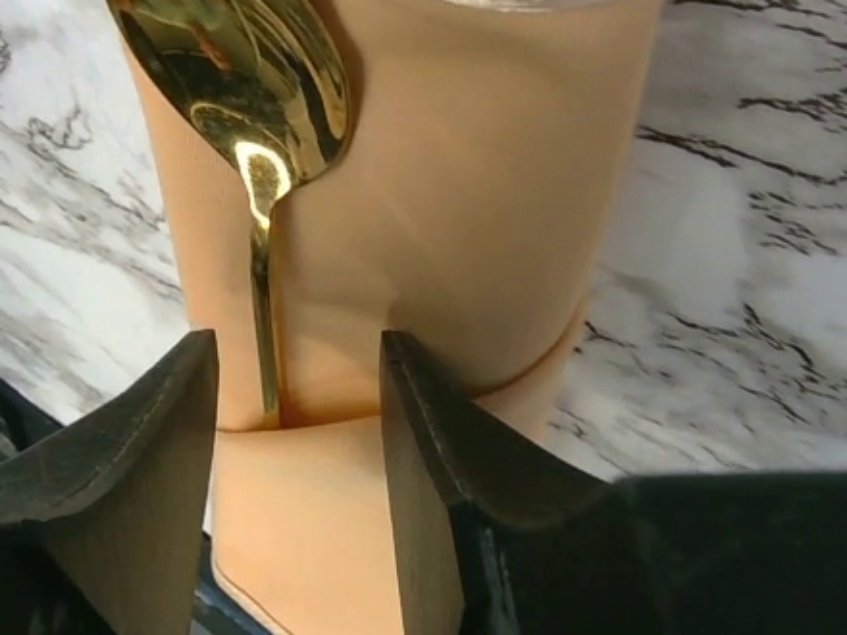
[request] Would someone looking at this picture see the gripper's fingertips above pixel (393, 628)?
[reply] Yes.
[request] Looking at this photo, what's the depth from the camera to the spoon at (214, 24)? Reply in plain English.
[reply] Roughly 10.0 cm.
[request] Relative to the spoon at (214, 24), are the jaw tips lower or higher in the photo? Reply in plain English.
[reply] The jaw tips are lower in the photo.
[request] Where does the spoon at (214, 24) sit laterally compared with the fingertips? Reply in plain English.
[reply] For the spoon at (214, 24): 0.9 cm to the left.
